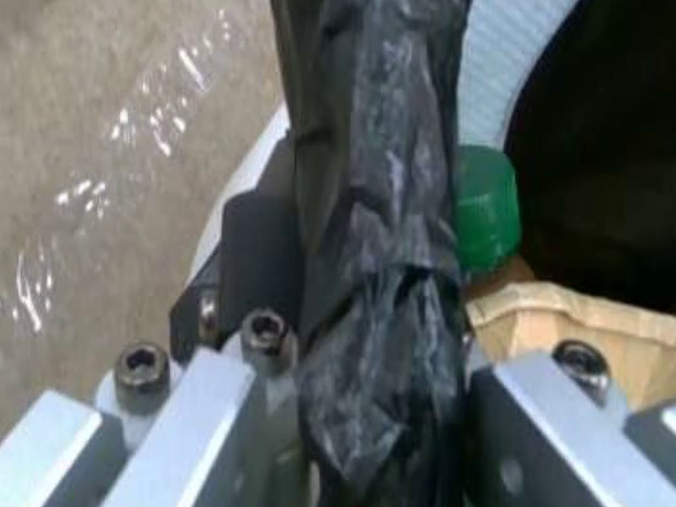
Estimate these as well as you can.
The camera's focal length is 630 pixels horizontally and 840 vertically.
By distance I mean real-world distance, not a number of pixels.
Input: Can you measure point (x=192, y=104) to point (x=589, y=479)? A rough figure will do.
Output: 44cm
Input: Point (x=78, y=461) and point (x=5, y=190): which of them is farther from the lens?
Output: point (x=5, y=190)
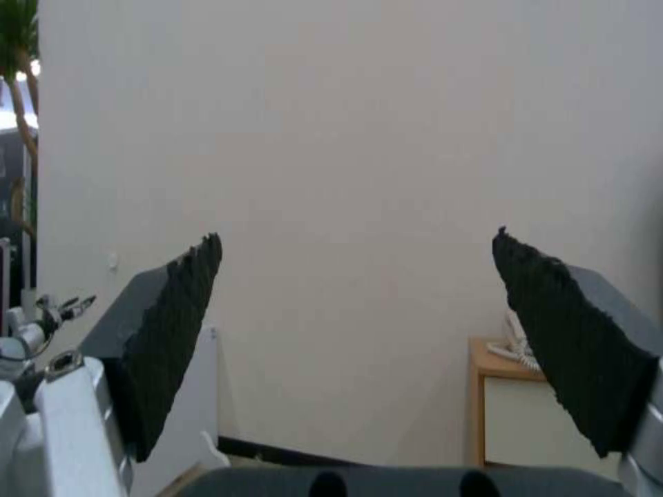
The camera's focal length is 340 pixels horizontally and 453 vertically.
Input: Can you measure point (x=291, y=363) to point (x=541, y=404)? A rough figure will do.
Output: 86cm
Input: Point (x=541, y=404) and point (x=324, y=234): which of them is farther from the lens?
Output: point (x=324, y=234)
